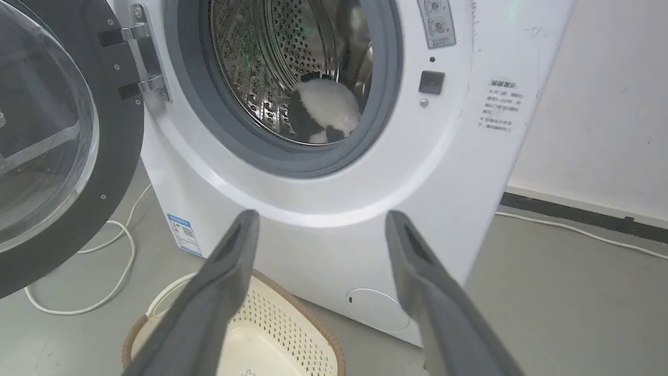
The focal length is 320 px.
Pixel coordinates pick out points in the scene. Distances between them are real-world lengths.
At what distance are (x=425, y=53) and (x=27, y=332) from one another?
0.873 meters

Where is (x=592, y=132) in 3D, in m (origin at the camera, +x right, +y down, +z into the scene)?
(0.583, -0.126, 0.749)

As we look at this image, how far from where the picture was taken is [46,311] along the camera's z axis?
2.023 ft

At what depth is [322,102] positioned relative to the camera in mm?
634

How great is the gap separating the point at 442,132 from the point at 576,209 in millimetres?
714

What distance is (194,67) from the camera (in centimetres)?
47.2

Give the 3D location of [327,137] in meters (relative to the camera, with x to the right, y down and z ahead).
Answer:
(-0.015, -0.099, 0.630)

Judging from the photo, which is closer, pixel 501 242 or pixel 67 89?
pixel 67 89

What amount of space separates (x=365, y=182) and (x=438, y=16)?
8.09 inches

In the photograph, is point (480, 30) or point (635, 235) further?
point (635, 235)

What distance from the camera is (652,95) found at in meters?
0.670

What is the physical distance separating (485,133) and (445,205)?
0.317 feet

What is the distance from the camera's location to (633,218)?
79.4 cm

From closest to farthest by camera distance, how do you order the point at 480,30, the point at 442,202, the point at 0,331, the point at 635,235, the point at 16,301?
the point at 480,30 < the point at 442,202 < the point at 0,331 < the point at 16,301 < the point at 635,235

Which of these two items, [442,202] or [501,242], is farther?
[501,242]

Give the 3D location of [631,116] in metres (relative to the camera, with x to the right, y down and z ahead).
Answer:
(0.637, -0.153, 0.704)

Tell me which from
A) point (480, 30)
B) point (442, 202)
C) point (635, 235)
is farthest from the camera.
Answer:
point (635, 235)

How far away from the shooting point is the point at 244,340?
22.81 inches

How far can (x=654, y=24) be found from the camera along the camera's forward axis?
2.009 feet

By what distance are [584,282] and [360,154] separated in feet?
2.125

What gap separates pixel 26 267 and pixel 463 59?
56.6 centimetres

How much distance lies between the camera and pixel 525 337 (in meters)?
0.610

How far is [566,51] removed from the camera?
691 mm
